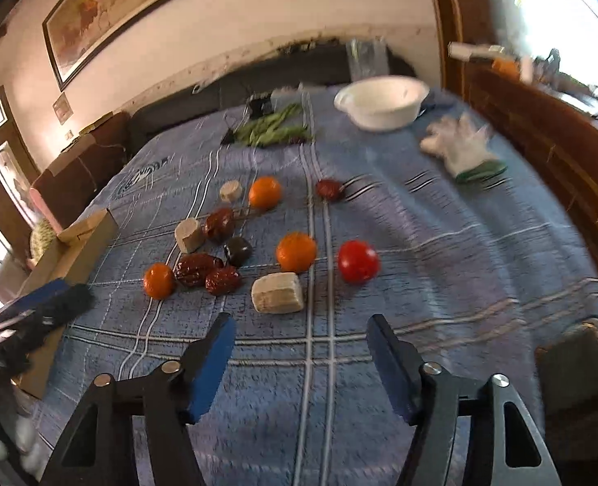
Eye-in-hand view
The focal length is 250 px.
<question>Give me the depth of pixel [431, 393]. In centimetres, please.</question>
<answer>5.9</answer>
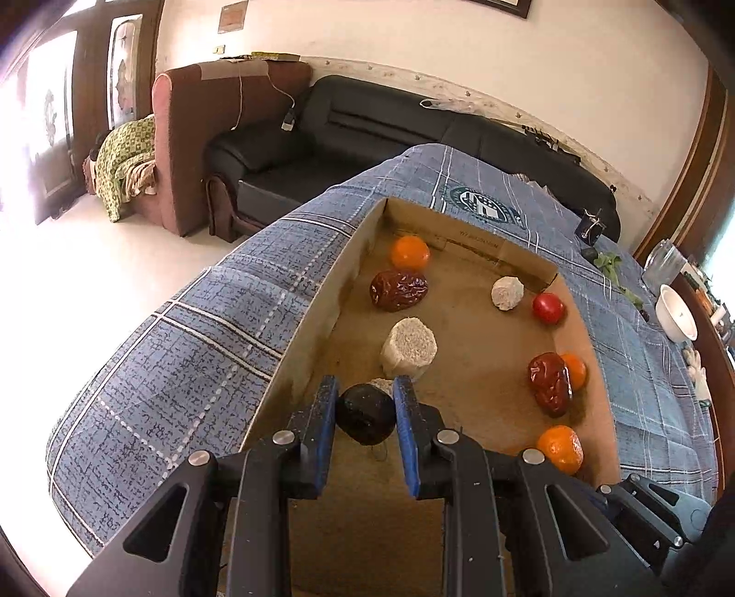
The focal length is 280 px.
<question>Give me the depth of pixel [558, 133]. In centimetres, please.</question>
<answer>103.3</answer>
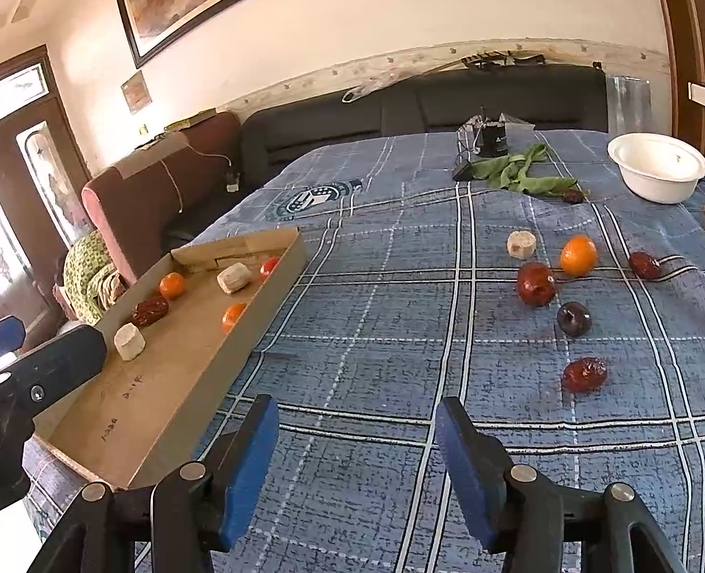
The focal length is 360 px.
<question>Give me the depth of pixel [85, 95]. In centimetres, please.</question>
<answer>214.3</answer>
